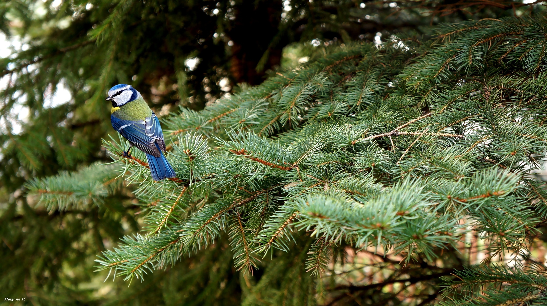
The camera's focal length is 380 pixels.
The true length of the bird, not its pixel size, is 11 centimetres.
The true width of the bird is 4 centimetres.
